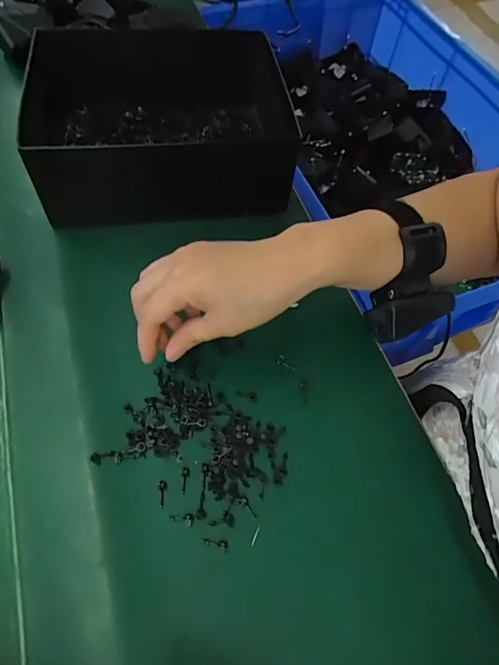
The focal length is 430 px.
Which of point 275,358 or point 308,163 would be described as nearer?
point 275,358

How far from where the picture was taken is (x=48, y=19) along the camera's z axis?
1.668 ft

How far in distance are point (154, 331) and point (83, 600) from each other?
17.3cm

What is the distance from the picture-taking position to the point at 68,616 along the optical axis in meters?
0.260

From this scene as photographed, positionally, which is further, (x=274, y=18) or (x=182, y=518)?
(x=274, y=18)

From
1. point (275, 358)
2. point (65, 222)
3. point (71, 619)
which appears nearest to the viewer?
point (71, 619)

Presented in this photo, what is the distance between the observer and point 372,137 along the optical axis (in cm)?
67.0

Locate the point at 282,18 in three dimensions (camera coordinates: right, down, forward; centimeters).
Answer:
(5.3, -51.5, 71.2)

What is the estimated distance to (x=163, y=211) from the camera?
0.417 metres

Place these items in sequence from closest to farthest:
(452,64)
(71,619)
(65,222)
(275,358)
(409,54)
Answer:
(71,619) → (275,358) → (65,222) → (452,64) → (409,54)

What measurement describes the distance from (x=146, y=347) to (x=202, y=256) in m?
0.080

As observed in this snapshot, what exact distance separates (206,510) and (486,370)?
0.655 feet

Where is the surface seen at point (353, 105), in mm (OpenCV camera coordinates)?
(174, -381, 726)

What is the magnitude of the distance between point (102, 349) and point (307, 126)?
556mm

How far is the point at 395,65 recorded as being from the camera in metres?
0.779

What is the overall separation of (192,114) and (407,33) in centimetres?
49.3

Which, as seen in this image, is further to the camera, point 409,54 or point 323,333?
point 409,54

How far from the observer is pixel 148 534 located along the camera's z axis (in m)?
0.289

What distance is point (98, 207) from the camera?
396mm

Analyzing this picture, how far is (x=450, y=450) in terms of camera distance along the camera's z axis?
32.8cm

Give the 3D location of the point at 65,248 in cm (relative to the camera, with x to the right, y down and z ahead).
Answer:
(-16.9, -7.7, 39.7)

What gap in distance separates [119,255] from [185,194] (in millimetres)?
85

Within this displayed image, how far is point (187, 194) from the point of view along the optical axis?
0.407m
